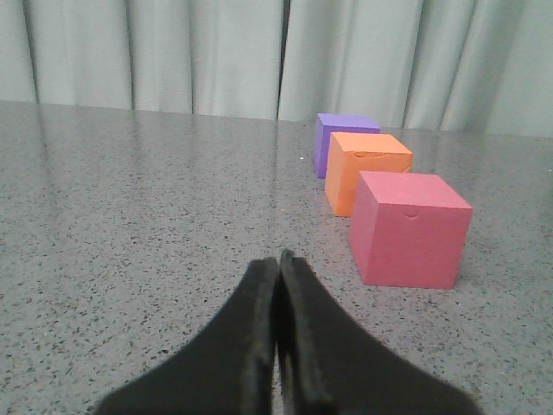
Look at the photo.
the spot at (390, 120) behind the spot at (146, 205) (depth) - 32.3 centimeters
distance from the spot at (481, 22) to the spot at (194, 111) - 45.4 centimeters
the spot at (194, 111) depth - 70.6 centimeters
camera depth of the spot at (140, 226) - 33.7 centimeters
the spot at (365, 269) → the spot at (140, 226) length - 17.6 centimeters
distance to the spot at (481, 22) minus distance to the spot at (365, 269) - 33.8 centimeters
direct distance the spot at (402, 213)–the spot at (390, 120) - 46.2 centimeters
